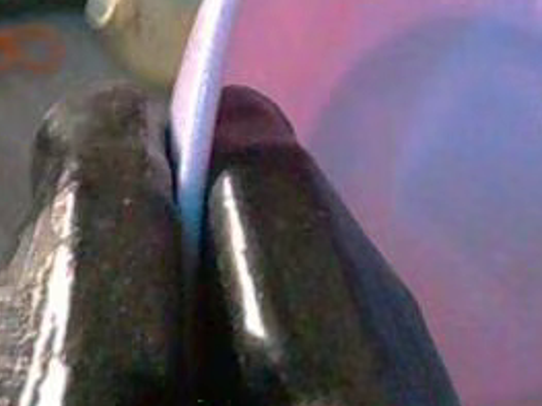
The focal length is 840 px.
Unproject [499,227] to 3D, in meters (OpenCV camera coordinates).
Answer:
(0.037, 0.003, 0.149)

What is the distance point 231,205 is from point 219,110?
12 mm

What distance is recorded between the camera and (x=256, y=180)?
0.071 meters

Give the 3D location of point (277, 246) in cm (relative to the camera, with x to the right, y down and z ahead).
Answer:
(0.0, 0.3, 6.6)

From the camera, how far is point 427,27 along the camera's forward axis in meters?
0.137

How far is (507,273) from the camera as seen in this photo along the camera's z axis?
0.151 metres

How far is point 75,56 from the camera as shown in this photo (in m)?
0.264

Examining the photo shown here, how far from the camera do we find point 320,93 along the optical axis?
0.425 feet

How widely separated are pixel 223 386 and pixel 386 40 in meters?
0.083

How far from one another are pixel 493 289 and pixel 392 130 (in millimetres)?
33

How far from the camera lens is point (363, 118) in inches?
5.31

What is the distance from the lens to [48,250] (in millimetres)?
63

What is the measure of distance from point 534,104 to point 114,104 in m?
0.092

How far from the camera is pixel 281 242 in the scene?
2.60 inches

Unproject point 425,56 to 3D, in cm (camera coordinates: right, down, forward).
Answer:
(2.4, -2.4, 13.8)

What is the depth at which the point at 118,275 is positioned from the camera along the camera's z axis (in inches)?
2.42

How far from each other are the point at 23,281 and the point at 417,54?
0.300 ft
